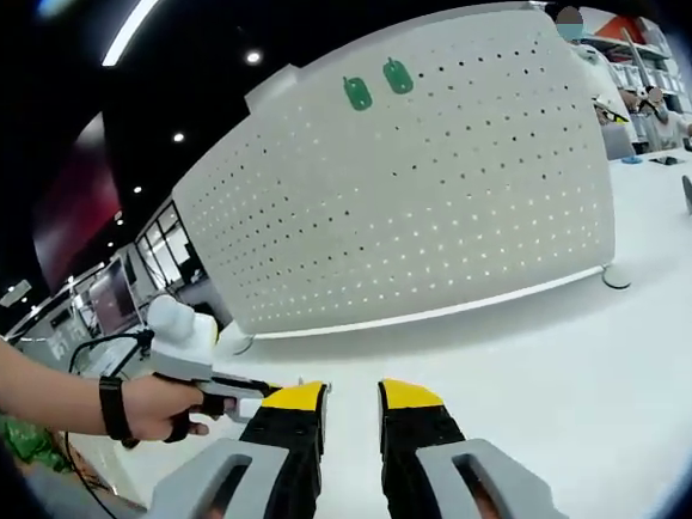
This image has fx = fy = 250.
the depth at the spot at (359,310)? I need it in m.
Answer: 0.384m
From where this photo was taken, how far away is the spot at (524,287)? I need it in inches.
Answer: 11.0in
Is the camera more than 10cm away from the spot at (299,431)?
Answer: no
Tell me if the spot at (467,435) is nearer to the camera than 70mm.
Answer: no
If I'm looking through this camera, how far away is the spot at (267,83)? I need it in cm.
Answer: 224.8cm
